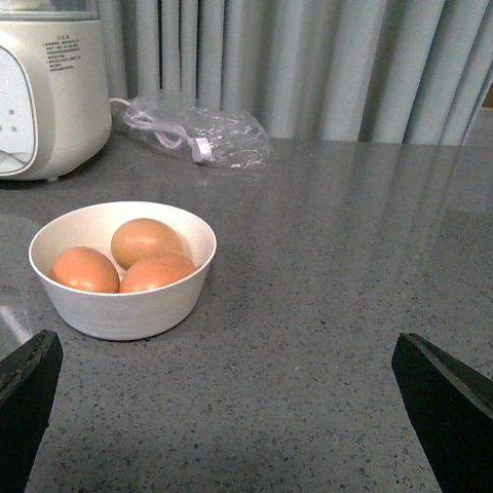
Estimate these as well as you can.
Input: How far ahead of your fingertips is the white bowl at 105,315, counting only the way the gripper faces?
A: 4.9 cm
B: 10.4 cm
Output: B
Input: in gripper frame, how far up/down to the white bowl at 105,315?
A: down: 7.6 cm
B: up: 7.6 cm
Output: A
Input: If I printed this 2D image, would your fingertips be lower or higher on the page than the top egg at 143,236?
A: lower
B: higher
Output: A
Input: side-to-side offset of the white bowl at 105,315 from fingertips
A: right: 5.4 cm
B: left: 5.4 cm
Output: B
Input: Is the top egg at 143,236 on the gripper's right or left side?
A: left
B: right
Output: A
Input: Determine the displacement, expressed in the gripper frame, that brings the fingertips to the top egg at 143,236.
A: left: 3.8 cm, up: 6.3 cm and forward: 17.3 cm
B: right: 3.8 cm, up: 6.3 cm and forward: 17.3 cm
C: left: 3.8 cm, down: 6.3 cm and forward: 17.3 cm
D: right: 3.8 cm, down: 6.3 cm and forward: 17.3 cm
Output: C
